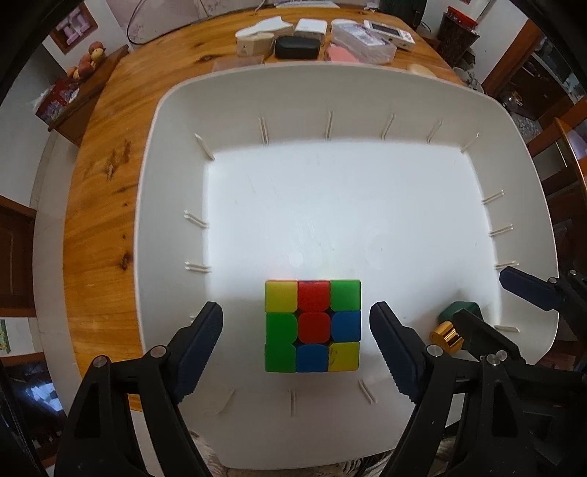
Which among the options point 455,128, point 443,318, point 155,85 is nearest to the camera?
point 443,318

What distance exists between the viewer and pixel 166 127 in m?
0.114

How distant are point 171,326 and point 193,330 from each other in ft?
0.111

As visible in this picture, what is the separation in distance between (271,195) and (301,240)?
42 millimetres

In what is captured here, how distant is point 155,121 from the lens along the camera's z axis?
0.330 ft

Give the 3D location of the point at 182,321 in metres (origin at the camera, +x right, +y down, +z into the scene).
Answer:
(-0.066, 0.045, 0.116)

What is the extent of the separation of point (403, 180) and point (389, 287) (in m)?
0.092

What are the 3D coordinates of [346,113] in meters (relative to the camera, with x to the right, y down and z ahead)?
(0.045, -0.115, 0.167)

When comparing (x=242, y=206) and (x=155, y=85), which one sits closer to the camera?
(x=242, y=206)

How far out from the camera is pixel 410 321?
151 mm

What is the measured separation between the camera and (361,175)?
0.173 m

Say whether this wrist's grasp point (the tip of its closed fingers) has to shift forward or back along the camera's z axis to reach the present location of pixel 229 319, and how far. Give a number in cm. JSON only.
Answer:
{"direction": "forward", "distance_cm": 2.2}

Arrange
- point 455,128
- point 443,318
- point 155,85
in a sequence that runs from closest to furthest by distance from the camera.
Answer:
point 443,318
point 455,128
point 155,85

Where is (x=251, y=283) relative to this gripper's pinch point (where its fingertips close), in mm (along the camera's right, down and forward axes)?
(-30, -8, 27)

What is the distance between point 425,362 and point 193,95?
0.203 metres

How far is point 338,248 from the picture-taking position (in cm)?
16.2

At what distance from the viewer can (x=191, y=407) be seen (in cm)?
9.9

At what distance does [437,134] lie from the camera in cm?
18.3

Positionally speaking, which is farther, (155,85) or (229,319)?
(155,85)

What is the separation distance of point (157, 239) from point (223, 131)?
11.7 centimetres

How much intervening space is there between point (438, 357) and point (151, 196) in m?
0.153

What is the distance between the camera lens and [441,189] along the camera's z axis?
0.564 ft

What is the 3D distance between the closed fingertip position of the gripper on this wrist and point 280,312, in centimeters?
2.8

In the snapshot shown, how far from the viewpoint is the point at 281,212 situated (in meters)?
0.167

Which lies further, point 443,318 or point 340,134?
point 340,134

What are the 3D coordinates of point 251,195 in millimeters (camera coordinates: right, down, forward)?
(-33, -39, 169)

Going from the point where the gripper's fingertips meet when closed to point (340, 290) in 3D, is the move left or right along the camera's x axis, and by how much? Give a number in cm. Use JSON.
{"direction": "right", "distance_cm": 2.2}
